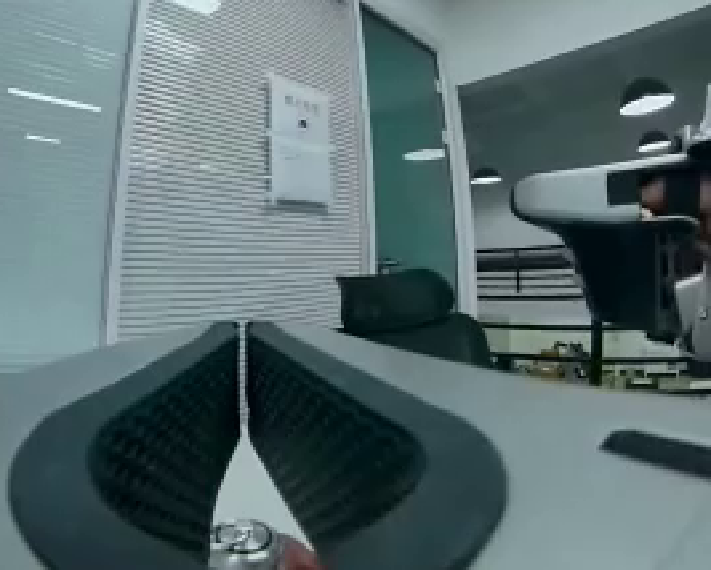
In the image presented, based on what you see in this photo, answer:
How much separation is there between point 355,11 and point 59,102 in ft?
4.75

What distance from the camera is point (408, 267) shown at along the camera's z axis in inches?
78.49

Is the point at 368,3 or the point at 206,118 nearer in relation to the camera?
the point at 206,118

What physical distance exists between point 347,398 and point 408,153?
6.708ft

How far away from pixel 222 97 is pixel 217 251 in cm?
50.1

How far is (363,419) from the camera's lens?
8.2 cm

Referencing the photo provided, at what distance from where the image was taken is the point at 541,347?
2.61 meters

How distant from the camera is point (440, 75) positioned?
2285mm

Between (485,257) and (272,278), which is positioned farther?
(485,257)

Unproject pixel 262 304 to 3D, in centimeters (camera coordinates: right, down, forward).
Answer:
(-29.4, 7.2, 131.5)

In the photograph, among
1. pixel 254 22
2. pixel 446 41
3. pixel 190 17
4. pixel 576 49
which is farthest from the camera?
pixel 446 41

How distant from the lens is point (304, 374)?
0.314 feet

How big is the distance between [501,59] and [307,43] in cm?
146.1

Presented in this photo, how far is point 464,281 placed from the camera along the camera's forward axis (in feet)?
8.01

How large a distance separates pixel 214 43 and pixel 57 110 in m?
0.59

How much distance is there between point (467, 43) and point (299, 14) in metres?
1.45

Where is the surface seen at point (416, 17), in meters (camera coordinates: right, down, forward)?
(0.457, -1.546, 2.093)

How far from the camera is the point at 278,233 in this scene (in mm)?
1345

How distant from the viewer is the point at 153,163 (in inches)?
38.40

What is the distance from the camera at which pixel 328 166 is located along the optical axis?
1.49 m

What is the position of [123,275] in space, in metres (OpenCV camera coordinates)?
(-0.589, 0.008, 0.951)

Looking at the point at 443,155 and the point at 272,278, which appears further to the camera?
the point at 443,155

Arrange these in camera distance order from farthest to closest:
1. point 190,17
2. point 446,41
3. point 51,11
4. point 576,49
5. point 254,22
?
point 446,41, point 576,49, point 254,22, point 190,17, point 51,11
